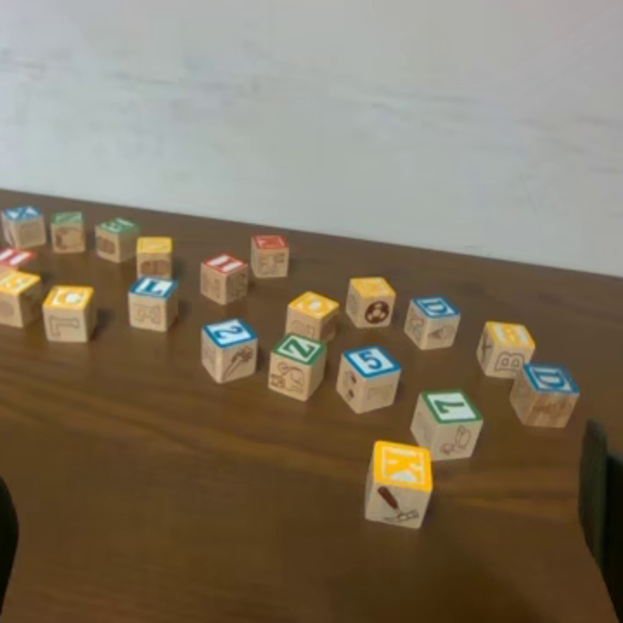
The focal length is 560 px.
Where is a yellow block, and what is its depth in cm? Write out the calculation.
Location: (402, 461)
Edges: (373, 461), (430, 470)
Size in pixels = sqrt((430 - 373)**2 + (470 - 461)**2) = 58 px
True size ~ 3.0 cm
Distance = focal length * true size / size in pixels = 560 * 3.0 / 58 = 29.0 cm
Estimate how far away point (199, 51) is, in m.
0.556
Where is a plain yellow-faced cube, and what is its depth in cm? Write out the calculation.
Location: (506, 346)
Edges: (478, 348), (533, 352)
Size in pixels = sqrt((533 - 478)**2 + (352 - 348)**2) = 55 px
True size ~ 3.9 cm
Distance = focal length * true size / size in pixels = 560 * 3.9 / 55 = 39.7 cm
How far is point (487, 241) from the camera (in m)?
0.601
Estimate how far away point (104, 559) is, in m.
0.267
